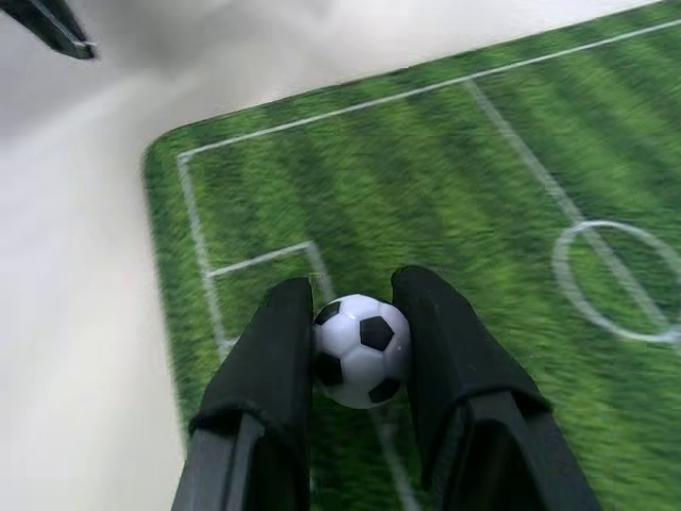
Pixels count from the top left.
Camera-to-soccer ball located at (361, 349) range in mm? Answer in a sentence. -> The range from the camera to the soccer ball located at (361, 349) is 78 millimeters.
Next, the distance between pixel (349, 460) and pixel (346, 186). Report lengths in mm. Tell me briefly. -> Pixel (349, 460) and pixel (346, 186) are 81 millimeters apart.
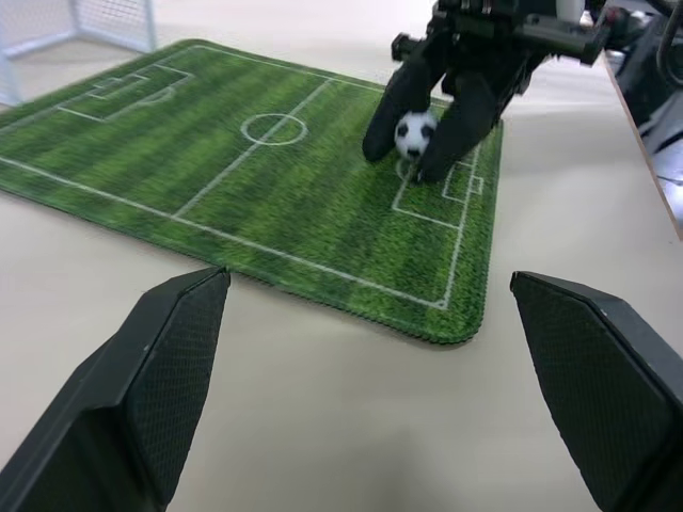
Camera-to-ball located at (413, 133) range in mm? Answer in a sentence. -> The range from the camera to the ball located at (413, 133) is 196 millimeters.
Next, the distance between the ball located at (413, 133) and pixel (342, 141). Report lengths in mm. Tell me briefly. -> The ball located at (413, 133) and pixel (342, 141) are 47 millimeters apart.
